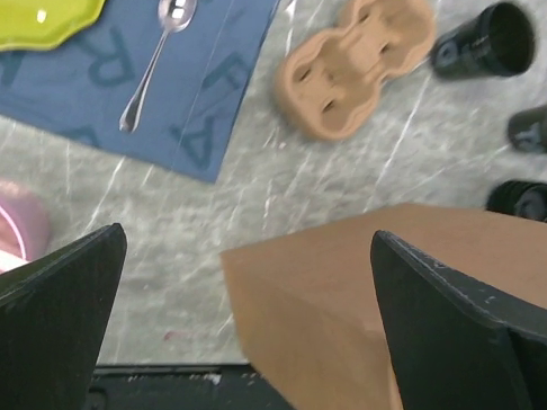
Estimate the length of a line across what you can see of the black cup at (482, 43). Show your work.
True size ≈ 7.2 cm
Edge pixels: (481, 13), (484, 76)
Size in the image = sqrt((484 - 481)^2 + (76 - 13)^2) = 63 px
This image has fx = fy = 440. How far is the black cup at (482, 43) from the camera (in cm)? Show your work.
Depth = focal length * true size / size in the image = 440 * 7.2 / 63 = 50.3 cm
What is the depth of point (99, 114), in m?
0.439
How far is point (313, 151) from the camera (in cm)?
53.4
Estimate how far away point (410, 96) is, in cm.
58.8
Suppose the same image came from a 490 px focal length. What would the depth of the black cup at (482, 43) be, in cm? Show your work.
Depth = focal length * true size / size in the image = 490 * 7.2 / 63 = 56.0 cm
